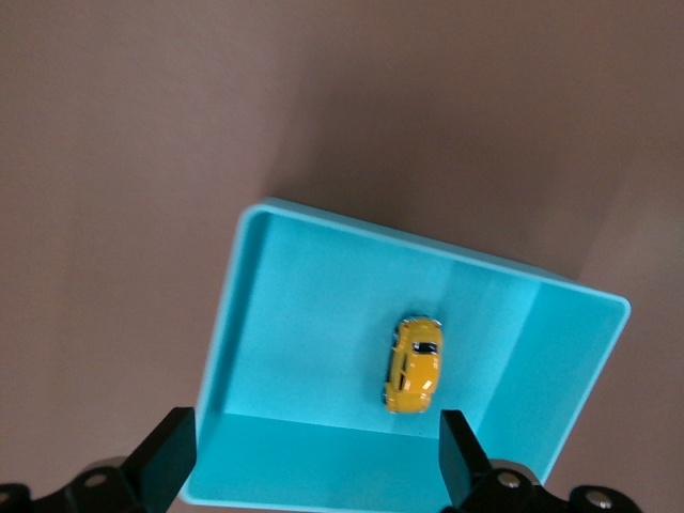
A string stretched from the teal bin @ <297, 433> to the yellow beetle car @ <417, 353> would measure 14.6 cm.
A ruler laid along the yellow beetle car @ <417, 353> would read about 9.6 cm.
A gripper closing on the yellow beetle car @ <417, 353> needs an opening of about 4.7 cm.
